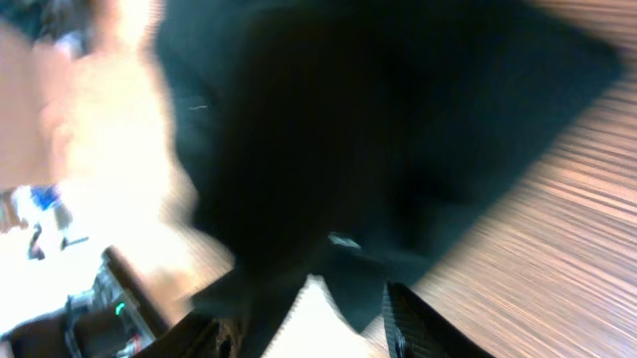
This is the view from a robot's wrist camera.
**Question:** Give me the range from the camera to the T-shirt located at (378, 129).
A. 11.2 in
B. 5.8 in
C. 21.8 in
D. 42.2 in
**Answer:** B

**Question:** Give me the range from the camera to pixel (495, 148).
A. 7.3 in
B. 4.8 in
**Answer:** B

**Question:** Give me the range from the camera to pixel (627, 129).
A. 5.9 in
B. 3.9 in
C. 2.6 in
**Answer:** B

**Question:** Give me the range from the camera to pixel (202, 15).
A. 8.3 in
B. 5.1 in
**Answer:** A

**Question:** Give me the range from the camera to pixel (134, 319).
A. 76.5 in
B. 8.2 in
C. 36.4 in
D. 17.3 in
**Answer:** D

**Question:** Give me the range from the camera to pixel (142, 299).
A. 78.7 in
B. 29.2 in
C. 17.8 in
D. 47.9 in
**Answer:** C

